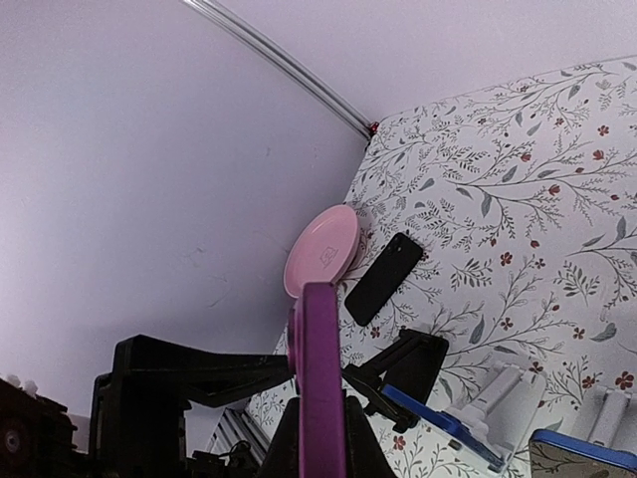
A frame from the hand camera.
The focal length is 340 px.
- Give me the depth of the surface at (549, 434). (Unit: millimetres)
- 127 mm
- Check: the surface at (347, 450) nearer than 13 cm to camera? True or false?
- true
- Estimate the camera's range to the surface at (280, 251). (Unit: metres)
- 0.722 m
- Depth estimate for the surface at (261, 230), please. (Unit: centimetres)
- 69.8 cm
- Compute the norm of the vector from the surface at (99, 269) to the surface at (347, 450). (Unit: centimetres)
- 61.9 cm
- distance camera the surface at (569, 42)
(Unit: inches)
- 13.4 in
